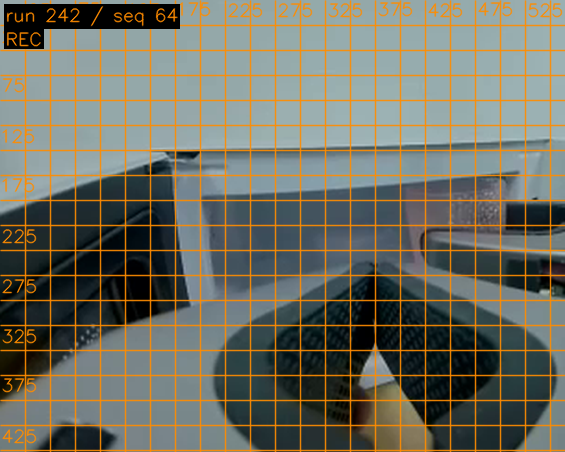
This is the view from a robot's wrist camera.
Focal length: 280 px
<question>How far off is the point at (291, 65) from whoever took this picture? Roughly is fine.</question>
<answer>about 741 mm</answer>
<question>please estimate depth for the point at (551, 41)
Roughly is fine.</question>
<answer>about 651 mm</answer>
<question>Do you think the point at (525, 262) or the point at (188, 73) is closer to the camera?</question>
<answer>the point at (525, 262)</answer>
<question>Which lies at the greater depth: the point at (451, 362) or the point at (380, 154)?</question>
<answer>the point at (380, 154)</answer>
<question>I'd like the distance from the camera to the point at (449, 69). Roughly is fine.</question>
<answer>about 727 mm</answer>
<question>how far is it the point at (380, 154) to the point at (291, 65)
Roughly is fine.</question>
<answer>about 704 mm</answer>
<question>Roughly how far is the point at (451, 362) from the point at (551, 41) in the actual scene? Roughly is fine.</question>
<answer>about 1459 mm</answer>
